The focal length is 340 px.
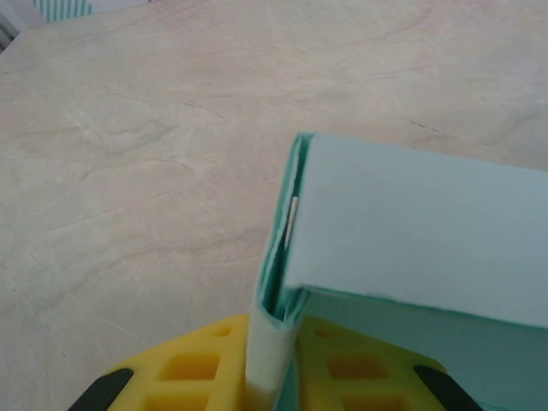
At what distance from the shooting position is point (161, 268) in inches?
8.35

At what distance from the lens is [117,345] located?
7.51 inches

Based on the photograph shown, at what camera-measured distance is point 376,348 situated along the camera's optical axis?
0.231 feet

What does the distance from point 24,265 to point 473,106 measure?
33.2 centimetres

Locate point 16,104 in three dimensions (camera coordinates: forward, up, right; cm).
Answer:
(37.4, 11.5, -28.4)

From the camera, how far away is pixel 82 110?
0.334 meters

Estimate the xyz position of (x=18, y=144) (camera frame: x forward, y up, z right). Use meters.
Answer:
(0.328, 0.061, -0.247)

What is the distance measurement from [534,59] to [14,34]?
0.659m

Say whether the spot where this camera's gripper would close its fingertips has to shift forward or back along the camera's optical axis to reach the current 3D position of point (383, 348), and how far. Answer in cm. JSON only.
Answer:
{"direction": "back", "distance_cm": 2.3}

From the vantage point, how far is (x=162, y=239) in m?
0.224

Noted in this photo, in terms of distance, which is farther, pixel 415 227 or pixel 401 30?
pixel 401 30

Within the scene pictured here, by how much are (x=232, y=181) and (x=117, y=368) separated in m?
0.180

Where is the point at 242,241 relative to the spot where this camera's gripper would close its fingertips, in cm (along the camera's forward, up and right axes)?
(11.6, 1.4, -1.7)

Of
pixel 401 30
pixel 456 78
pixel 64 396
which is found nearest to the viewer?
pixel 64 396

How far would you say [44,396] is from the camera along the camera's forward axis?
7.29 inches

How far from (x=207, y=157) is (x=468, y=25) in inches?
9.16

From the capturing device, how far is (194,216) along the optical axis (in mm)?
228

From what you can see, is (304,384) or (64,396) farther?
(64,396)

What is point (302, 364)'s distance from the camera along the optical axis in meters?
0.066

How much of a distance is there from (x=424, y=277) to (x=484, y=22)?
0.291 meters

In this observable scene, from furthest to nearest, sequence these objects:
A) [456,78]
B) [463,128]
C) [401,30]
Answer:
[401,30] > [456,78] > [463,128]

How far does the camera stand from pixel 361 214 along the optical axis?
70mm

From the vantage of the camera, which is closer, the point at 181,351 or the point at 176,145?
the point at 181,351

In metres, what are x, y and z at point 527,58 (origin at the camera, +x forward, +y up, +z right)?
(0.233, 0.103, 0.180)

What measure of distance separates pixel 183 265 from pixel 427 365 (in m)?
0.168

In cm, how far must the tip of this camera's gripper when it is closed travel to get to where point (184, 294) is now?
11.8

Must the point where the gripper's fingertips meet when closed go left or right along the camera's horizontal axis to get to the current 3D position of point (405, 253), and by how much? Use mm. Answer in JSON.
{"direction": "right", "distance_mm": 26}
